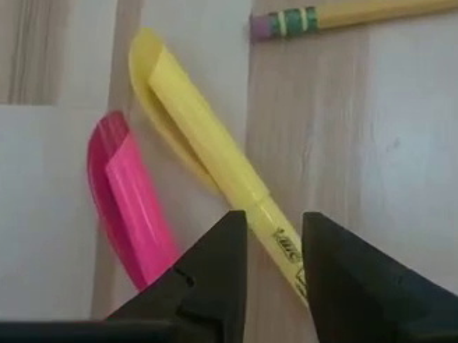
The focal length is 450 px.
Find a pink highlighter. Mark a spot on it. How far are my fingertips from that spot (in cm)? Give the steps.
Where the fingertips would meet: pixel (276, 227), depth ≈ 10.9 cm
Pink highlighter: pixel (123, 191), depth ≈ 13.1 cm
Ahead = object depth − fingertip depth = 13.1 − 10.9 = 2.2 cm
Right of the fingertips ≈ -4.2 cm
Down from the fingertips ≈ -0.7 cm
Total distance = √(ahead² + right² + down²) = √(2.2² + (-4.2)² + (-0.7)²) = 4.8 cm
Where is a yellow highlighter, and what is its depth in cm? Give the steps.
Position in the image: (179, 112)
Edges: (203, 182), (241, 154)
Apparent size = √((241 − 203)² + (182 − 154)²) = 47 px
Real size ≈ 1.4 cm
Depth = focal length × real size / apparent size = 450 × 1.4 / 47 = 13.4 cm
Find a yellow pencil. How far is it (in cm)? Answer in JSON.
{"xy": [306, 20], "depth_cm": 14.1}
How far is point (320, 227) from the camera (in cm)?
9.5
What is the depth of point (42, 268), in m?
0.14
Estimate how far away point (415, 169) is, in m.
0.14
